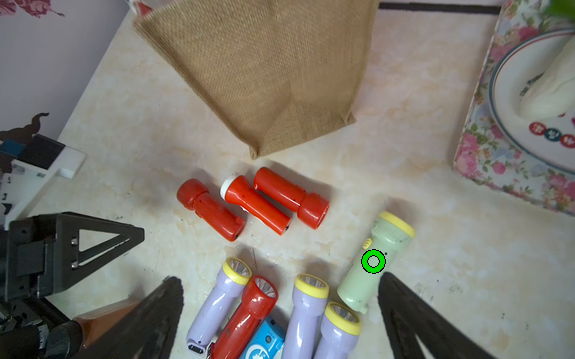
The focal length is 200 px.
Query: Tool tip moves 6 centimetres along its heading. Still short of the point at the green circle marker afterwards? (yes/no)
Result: Yes.
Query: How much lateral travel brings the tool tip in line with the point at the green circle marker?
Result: Seen from the wrist camera, the point at the green circle marker is offset from the fingertips by 11.7 centimetres right.
